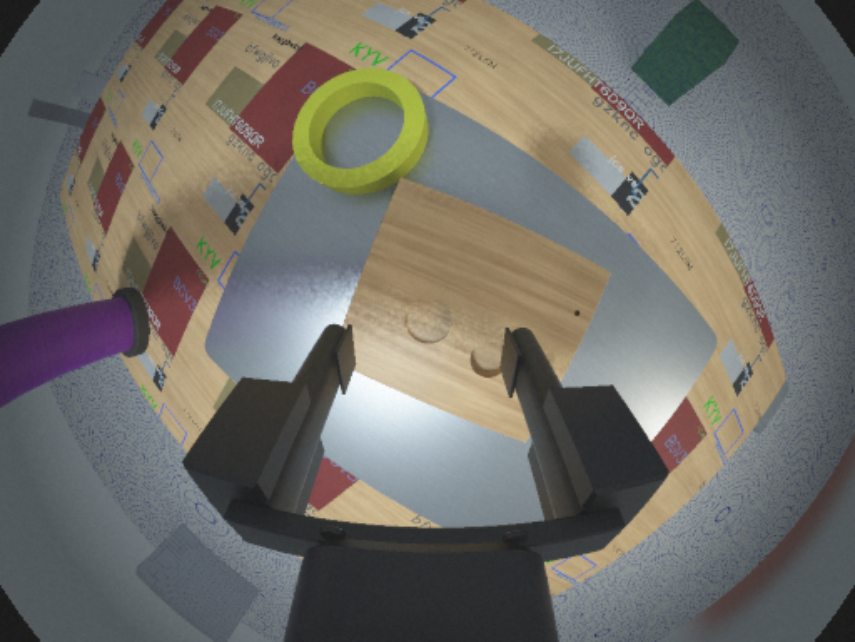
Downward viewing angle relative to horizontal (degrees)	79
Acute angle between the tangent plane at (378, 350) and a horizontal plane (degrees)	0
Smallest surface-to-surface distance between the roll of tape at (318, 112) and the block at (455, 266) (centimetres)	0.9
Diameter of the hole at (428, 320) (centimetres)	3.2
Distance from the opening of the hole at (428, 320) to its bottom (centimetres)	0.4
